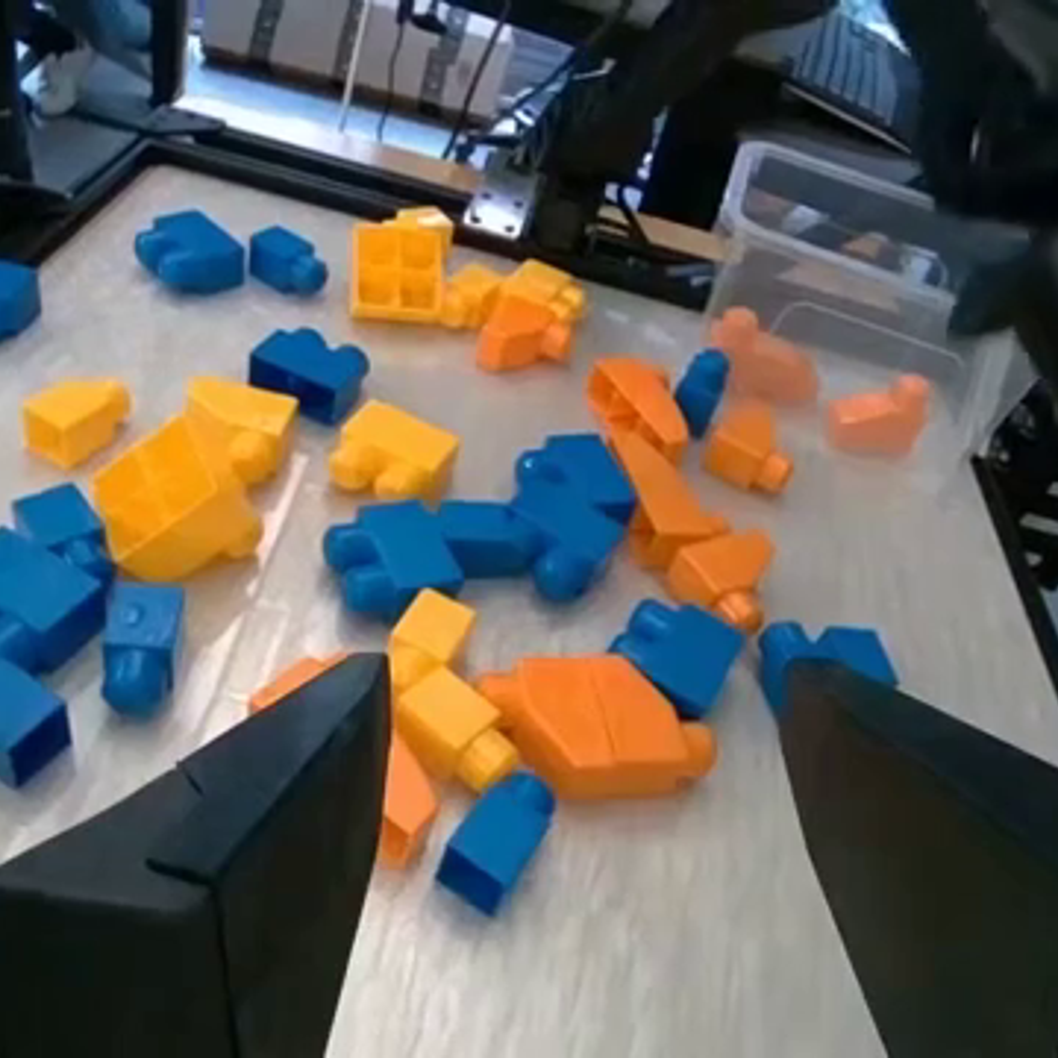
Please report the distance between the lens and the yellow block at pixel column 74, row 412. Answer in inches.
21.0 in.
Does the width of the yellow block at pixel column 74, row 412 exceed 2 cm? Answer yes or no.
Yes.
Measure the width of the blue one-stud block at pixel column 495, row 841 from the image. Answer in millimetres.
32 mm.
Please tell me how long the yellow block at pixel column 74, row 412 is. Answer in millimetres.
62 mm.
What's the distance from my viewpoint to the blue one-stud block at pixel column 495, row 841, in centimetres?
39.7 cm.
